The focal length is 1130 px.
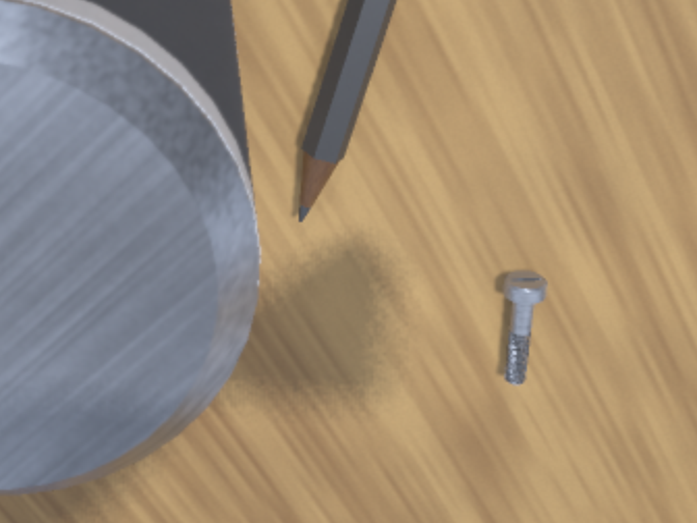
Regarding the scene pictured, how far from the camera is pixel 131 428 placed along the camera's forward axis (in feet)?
0.357

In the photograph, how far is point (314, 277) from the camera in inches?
10.13

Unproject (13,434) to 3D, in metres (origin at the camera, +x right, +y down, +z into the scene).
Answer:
(-0.033, 0.017, 0.107)

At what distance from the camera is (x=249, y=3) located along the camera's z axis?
0.741 ft

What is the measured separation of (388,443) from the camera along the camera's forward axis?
282 mm

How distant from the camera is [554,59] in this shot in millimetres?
240

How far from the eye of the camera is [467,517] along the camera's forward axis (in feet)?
0.974

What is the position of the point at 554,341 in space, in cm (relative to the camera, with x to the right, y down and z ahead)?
(4.8, 1.9, 27.4)

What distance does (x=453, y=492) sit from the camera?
11.51 inches

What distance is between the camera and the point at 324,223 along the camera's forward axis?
0.824ft
